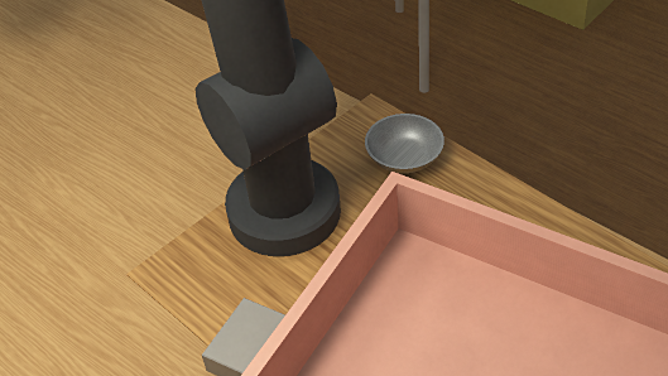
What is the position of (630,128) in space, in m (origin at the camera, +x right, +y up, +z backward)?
(0.782, 0.157, -2.350)

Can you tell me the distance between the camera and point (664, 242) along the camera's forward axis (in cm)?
208.4

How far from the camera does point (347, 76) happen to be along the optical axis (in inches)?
101.33

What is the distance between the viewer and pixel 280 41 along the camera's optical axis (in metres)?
0.826

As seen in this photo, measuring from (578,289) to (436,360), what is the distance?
16.1cm

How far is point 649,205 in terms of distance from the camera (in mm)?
2166

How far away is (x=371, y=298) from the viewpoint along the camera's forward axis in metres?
0.931

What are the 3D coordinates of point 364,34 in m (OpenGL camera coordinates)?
(0.091, 0.458, -2.700)

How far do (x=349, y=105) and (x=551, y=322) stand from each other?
1.296 feet

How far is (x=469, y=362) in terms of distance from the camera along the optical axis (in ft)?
2.856

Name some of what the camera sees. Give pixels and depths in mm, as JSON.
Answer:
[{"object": "bowl", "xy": [404, 143], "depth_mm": 1079}, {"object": "block", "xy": [240, 340], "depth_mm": 877}]

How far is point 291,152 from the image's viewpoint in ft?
2.975

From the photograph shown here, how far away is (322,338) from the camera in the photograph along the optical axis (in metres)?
0.902
